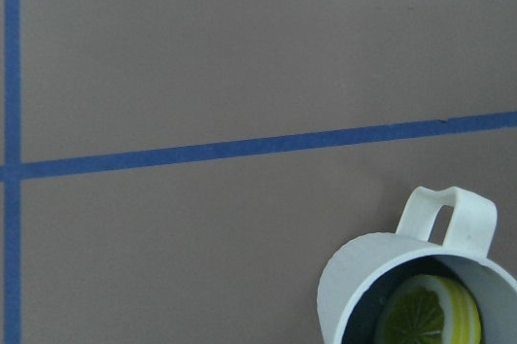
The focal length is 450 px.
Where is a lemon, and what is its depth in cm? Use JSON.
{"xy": [430, 310], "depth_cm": 23.0}
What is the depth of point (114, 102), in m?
0.28
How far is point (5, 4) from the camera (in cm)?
29.4
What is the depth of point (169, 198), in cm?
27.4
